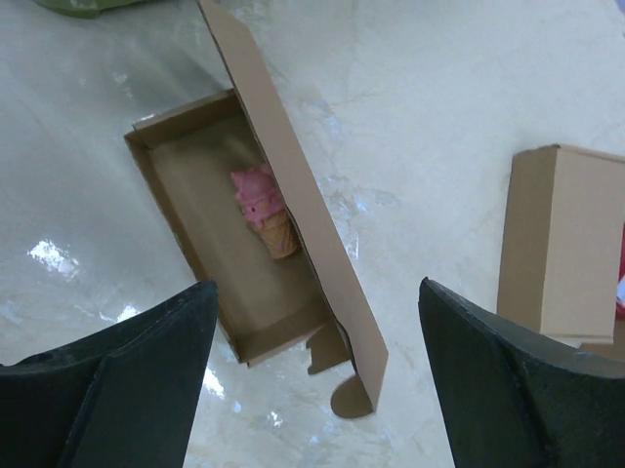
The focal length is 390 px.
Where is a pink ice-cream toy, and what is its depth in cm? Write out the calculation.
Pixel: (259, 197)
Edges: (247, 169), (282, 257)
Apparent span = √((282 − 247)² + (257 − 169)²) = 95 px
Actual span ≈ 7.3 cm
Distance from the camera = focal length × actual span / apparent span = 390 × 7.3 / 95 = 30.0 cm
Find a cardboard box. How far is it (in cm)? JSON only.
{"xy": [274, 301], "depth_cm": 32.6}
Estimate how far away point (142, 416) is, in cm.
8.6
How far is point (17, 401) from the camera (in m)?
0.051
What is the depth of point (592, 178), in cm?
35.8
